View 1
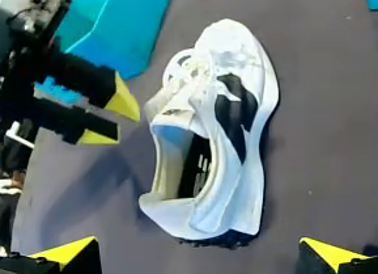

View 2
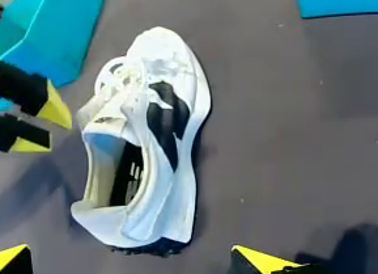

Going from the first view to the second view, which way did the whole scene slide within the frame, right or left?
left

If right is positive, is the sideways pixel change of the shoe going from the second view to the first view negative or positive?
positive

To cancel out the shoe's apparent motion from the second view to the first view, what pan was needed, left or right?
right

